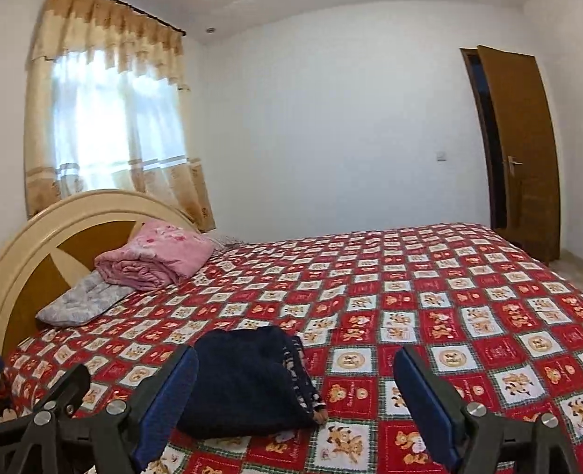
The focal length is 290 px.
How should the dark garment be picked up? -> Pinch a raised fold of the fabric gently and lift slowly so it doesn't drag the bedspread along.
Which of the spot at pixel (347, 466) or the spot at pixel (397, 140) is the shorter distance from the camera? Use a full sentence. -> Of the spot at pixel (347, 466) and the spot at pixel (397, 140), nearest the camera position is the spot at pixel (347, 466).
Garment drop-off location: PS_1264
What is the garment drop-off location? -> PS_1264
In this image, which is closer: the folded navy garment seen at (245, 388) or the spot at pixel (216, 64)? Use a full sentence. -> Between the folded navy garment seen at (245, 388) and the spot at pixel (216, 64), the one that comes first in depth is the folded navy garment seen at (245, 388).
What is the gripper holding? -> The gripper isn't holding anything; its jaws are open.
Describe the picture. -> A bedroom seen past two open gripper fingers, with a dark folded garment on a red patterned bedspread, a pink bundle of bedding by a curved headboard, a curtained window and an open brown door.
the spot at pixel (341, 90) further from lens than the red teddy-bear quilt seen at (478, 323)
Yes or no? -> Yes
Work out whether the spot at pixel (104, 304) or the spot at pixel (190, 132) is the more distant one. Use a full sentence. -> Checking the spot at pixel (104, 304) against the spot at pixel (190, 132), the farther from the camera turns out to be the spot at pixel (190, 132).
